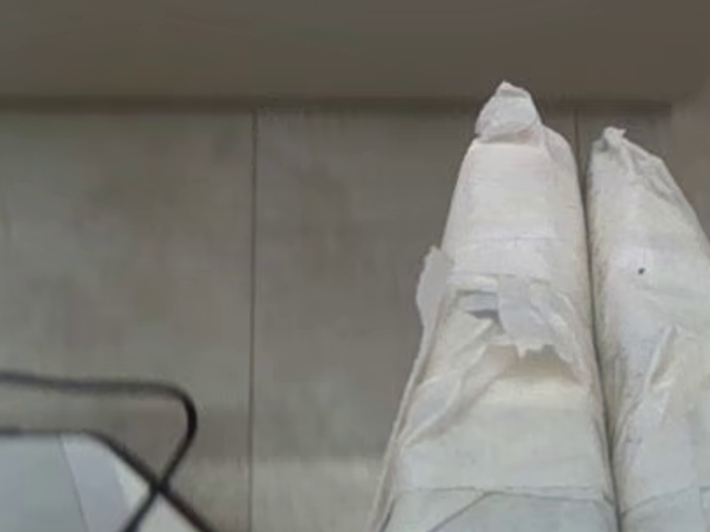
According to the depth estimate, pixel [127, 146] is 117.7 centimeters from the camera.
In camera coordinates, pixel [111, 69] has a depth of 106.2 centimeters.
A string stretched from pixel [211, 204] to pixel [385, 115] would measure 19.8 centimeters.
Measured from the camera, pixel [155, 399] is 113.8 centimeters away.
